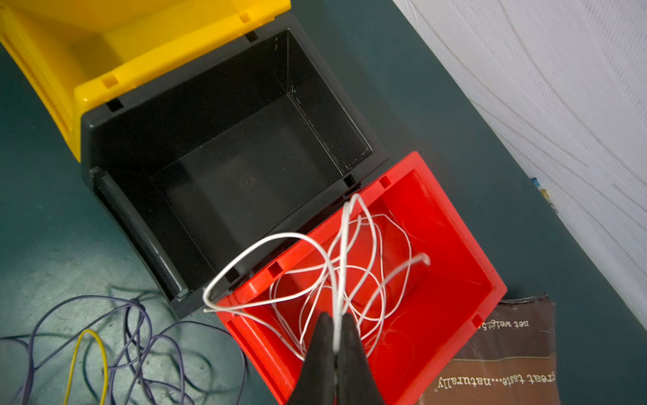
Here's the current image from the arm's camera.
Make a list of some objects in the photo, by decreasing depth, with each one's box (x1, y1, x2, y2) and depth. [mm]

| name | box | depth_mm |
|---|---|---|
| brown food packet | [418, 295, 560, 405] | 226 |
| black plastic bin | [81, 13, 386, 317] | 220 |
| red plastic bin | [218, 152, 506, 405] | 198 |
| purple cable | [0, 295, 248, 405] | 183 |

